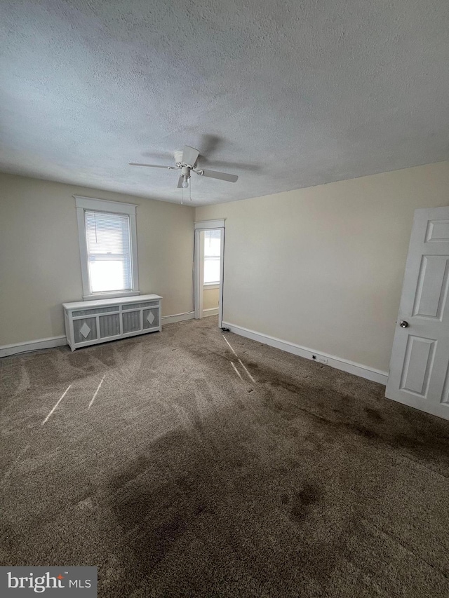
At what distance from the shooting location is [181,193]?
13.2 ft

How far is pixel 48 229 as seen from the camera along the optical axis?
3637mm

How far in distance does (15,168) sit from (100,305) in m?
2.06

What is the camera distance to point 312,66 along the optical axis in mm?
1237

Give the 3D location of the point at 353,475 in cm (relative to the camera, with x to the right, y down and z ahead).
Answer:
(95, 130, 175)

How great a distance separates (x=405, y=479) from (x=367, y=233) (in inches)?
98.7

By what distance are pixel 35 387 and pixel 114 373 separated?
2.72 ft

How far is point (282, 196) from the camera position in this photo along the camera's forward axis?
12.4ft

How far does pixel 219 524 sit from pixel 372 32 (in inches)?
103

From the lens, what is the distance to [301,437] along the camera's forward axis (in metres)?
2.10

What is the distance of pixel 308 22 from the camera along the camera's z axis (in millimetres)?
1013

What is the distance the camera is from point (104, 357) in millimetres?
3535

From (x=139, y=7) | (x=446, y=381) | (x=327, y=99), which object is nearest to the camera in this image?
(x=139, y=7)

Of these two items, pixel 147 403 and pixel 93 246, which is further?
pixel 93 246

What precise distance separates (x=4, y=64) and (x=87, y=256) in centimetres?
305

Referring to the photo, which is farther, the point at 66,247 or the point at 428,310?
the point at 66,247

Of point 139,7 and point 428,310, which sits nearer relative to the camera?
point 139,7

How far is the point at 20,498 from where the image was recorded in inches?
59.8

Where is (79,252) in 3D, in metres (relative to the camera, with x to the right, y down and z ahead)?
(-2.42, -0.78, 3.96)

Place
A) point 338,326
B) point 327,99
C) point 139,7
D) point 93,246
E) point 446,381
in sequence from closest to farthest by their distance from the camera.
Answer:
1. point 139,7
2. point 327,99
3. point 446,381
4. point 338,326
5. point 93,246

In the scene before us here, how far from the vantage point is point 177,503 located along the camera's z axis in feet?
4.98

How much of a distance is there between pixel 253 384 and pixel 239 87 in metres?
2.81

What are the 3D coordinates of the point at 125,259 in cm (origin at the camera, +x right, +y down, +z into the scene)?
(-189, -76, 451)
